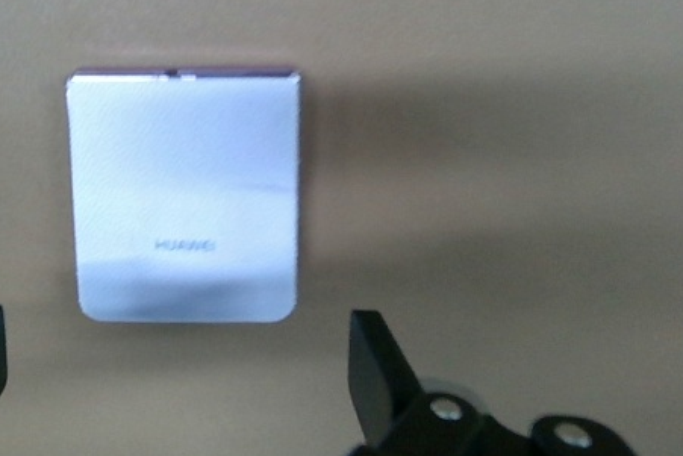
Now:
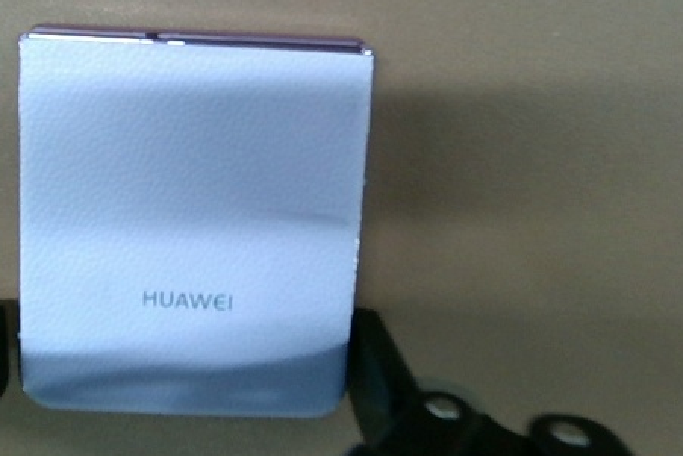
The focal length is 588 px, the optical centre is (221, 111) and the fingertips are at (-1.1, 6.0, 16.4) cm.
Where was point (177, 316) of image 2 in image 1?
[179, 256]
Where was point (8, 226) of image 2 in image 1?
[65, 203]
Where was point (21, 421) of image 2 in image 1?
[82, 331]
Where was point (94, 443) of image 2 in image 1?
[133, 345]
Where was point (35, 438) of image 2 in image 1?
[92, 343]
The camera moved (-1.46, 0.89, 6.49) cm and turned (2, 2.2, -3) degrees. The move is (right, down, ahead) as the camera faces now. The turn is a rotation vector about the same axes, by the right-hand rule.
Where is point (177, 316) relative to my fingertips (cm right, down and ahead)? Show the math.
Match in image 1: (179, 256)
Lens distortion: small
Without the rotation = (179, 256) rotated by (-2, -2.2, 3) degrees = (148, 276)
Shift in y = 276 - 316 = -40 px
Pixels from centre = 276 - 111 = 165 px
Depth = (focal length × move down - pixels from centre × move ahead) / shift = (588 × 0.89 - 165 × 6.49) / (-40) = (523.32 - 1070.85) / (-40) = -547.53 / (-40) = 13.7 cm
Right of the camera = (x - centre x) × depth / focal length = (177 - 221) × 13.7 / 588 = -1.0 cm
Down from the camera = (y - centre y) × depth / focal length = (316 - 111) × 13.7 / 588 = 4.8 cm
Offset = (right, down, depth) - fingertips = (-1.0, 4.8, 13.7) - (-1.1, 6.0, 16.4) = (0.1, -1.2, -2.7) cm
If I closed now, would that point be between the fingertips? maybe
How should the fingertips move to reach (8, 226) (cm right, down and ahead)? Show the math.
Match in image 1: (65, 203)
Lens distortion: small
Without the rotation = (65, 203) rotated by (-2, -2.2, 3) degrees = (34, 216)
Shift in x = 34 - 8 = 26 px
Pixels from centre = 34 - 221 = -187 px
Depth = (focal length × move right - pixels from centre × move ahead) / shift = (588 × (-1.46) - (-187) × 6.49) / 26 = (-858.48 - (-1213.63)) / 26 = 355.15 / 26 = 13.7 cm
Right of the camera = (x - centre x) × depth / focal length = (8 - 221) × 13.7 / 588 = -5.0 cm
Down from the camera = (y - centre y) × depth / focal length = (226 - 111) × 13.7 / 588 = 2.7 cm
Offset = (right, down, depth) - fingertips = (-5.0, 2.7, 13.7) - (-1.1, 6.0, 16.4) = (-3.9, -3.3, -2.7) cm
If I closed now, would that point be between the fingertips? no
